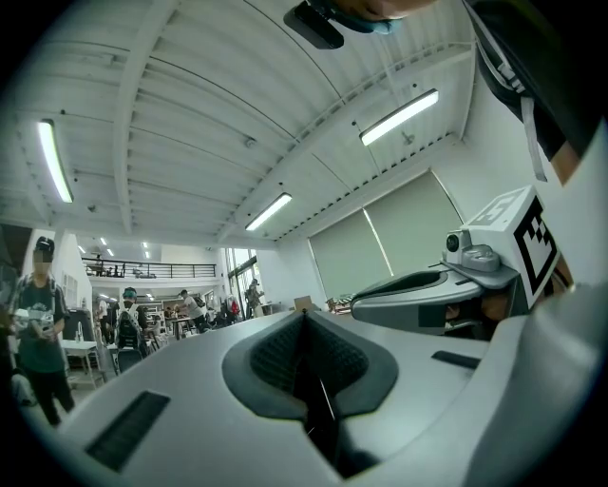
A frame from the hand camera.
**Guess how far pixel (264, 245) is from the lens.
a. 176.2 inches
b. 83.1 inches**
a.

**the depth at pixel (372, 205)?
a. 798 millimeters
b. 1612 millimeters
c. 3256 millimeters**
c.

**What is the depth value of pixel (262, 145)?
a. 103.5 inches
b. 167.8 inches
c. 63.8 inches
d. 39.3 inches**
c.

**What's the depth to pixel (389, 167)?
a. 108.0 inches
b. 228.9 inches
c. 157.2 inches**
a.

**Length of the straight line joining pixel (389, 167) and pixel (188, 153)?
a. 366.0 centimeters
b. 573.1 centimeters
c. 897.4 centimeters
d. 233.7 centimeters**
a.

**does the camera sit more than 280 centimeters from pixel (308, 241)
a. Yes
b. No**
a.

